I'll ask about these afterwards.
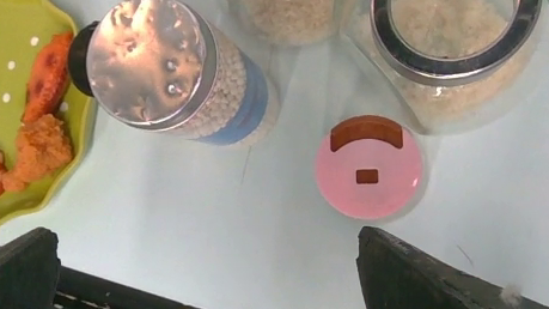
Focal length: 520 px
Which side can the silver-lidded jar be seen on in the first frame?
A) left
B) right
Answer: A) left
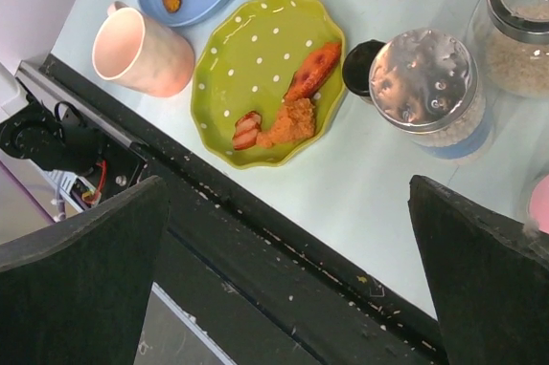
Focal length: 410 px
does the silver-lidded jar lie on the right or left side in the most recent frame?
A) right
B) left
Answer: A) right
